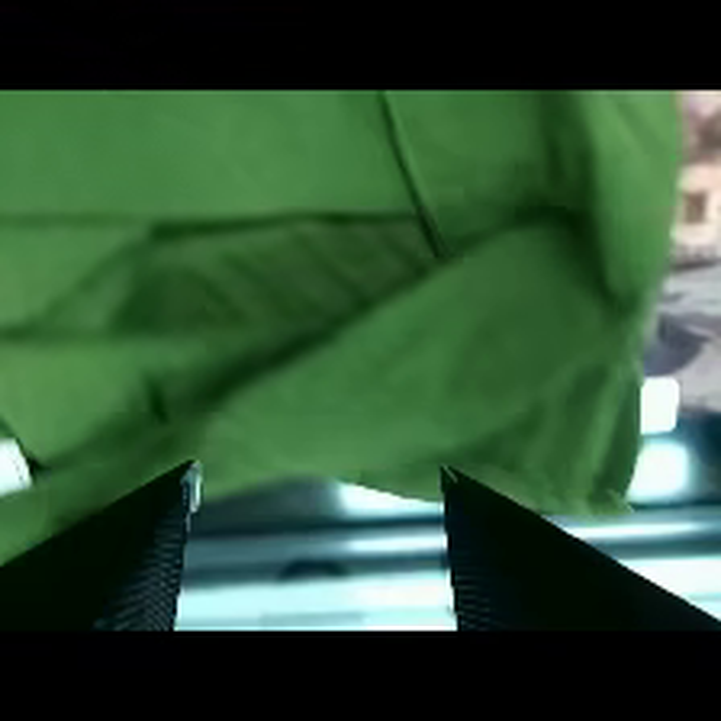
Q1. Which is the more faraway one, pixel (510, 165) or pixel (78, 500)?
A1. Pixel (78, 500).

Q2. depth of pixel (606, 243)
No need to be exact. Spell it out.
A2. Twenty-one centimetres.

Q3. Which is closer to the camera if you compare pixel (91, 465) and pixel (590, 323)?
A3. Pixel (590, 323).

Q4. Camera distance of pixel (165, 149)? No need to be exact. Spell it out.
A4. Twenty-one centimetres.

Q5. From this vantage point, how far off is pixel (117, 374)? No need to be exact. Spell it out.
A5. Twenty-five centimetres.

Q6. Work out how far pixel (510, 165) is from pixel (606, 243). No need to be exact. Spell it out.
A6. Four centimetres.

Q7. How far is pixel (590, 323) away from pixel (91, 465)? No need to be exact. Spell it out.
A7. Eighteen centimetres.

